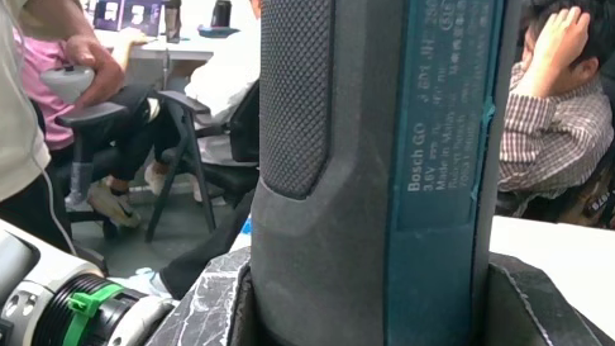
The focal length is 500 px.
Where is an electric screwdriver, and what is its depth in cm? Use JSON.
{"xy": [392, 1], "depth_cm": 5.7}
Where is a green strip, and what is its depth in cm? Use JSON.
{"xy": [82, 303], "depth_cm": 23.4}
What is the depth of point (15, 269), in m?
0.25
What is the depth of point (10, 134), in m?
0.64
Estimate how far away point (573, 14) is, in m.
0.99
